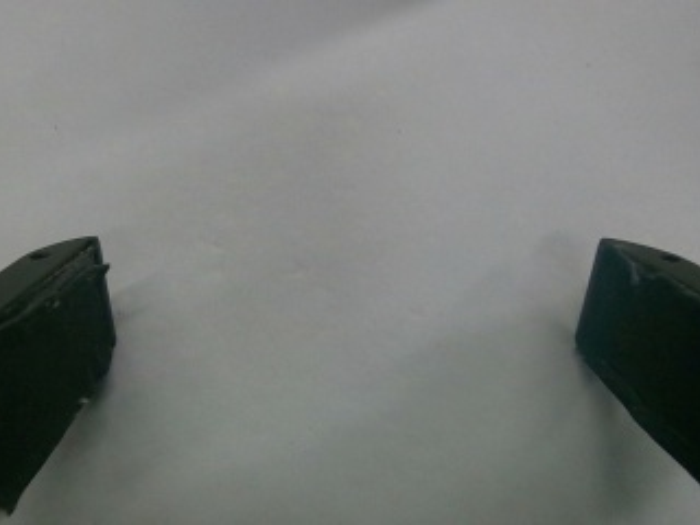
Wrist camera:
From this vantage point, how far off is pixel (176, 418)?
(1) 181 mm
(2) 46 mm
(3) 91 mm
(3) 91 mm
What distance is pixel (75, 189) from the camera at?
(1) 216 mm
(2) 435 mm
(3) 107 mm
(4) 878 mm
(3) 107 mm
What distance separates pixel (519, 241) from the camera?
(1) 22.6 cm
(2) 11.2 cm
(2) 11.2 cm
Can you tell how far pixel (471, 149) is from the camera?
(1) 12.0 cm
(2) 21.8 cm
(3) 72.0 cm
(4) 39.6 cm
(1) 12.0 cm
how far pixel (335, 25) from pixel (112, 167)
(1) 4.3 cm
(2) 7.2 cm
(2) 7.2 cm
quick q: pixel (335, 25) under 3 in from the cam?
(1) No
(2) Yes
(1) No
